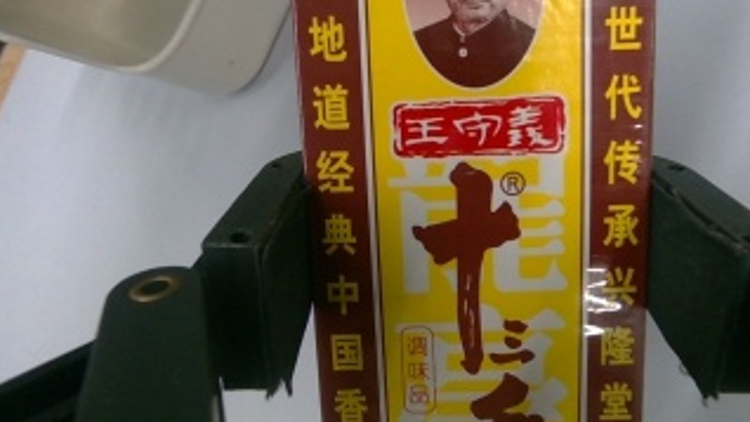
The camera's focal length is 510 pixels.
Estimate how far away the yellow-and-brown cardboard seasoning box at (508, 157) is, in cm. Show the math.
True size ≈ 5.2 cm
Opposite edges: (305, 157), (649, 157)
Size in pixels = 649 − 305 = 344 px
Depth = focal length × true size / size in pixels = 510 × 5.2 / 344 = 7.7 cm
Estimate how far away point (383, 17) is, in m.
0.074
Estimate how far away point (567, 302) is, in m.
0.080
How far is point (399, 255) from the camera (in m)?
0.080
